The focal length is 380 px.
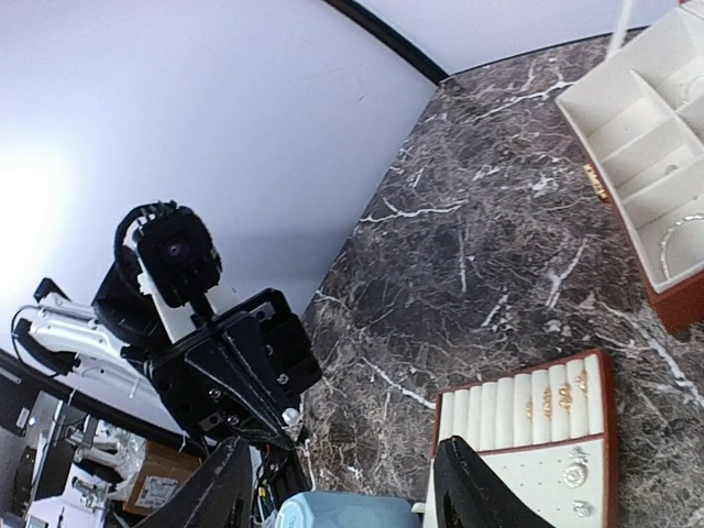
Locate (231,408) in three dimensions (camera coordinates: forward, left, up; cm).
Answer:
(19.7, 6.2, -8.1)

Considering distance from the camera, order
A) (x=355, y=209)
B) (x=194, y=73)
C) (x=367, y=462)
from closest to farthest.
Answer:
(x=367, y=462) < (x=194, y=73) < (x=355, y=209)

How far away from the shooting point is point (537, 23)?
0.43 meters

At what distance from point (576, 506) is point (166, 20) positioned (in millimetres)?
871

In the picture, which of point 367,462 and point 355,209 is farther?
point 355,209

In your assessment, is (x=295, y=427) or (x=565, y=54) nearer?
(x=295, y=427)

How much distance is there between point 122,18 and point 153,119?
0.746ft

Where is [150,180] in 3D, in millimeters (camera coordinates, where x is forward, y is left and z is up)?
(625, 354, 155)

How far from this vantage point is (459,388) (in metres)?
0.30

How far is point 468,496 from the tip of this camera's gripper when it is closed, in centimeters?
3.7

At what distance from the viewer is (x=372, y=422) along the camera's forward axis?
0.41 metres

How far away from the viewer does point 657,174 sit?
9.02 inches

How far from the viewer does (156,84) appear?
0.59m

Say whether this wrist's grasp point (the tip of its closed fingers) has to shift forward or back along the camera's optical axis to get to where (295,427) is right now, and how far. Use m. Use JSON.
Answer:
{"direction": "forward", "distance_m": 0.060}

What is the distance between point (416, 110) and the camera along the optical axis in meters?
0.76

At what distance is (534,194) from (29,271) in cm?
85.7

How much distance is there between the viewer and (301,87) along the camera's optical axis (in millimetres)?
678

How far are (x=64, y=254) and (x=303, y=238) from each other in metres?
0.48

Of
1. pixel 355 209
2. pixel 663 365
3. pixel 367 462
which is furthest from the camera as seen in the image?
pixel 355 209

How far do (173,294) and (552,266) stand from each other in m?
0.30

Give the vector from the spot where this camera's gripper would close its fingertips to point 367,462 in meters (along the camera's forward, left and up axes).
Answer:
(0.284, -0.029, -0.167)

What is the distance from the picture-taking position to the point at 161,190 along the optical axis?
63.5 centimetres

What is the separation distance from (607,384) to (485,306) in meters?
0.16

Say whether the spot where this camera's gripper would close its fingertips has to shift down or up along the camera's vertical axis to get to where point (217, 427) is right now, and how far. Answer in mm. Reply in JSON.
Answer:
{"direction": "down", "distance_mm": 51}

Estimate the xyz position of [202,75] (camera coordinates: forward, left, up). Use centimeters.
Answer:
(61.2, 25.9, 35.4)

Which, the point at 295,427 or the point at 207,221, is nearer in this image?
the point at 295,427

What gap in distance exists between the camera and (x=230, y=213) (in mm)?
688
